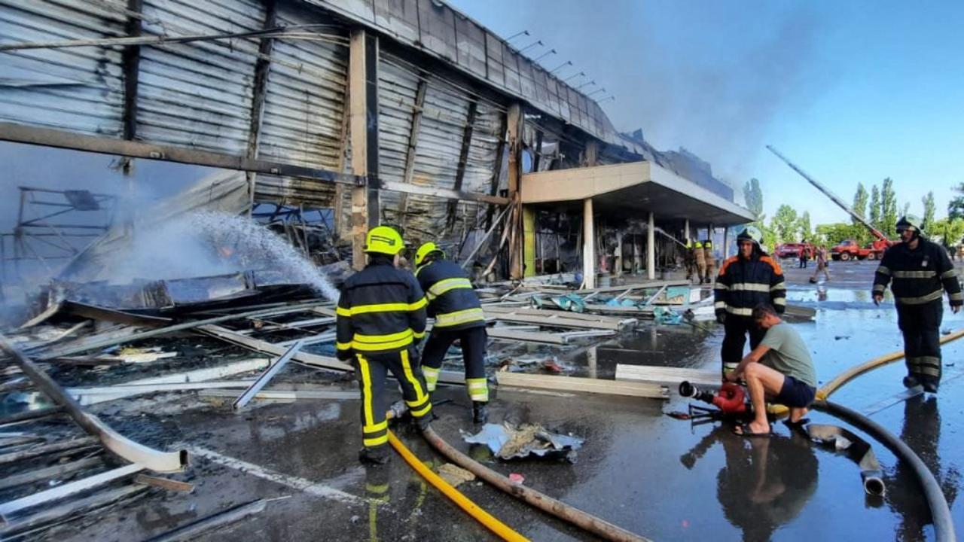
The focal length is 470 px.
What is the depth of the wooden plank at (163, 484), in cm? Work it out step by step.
Opposite edges: (135, 476), (193, 489)
Physical span ≈ 34.3 cm
Apparent span = √((193 - 135)² + (489 - 476)²) = 59 px
Distance from the camera = focal length × physical span / apparent span = 470 × 34.3 / 59 = 273.2 cm
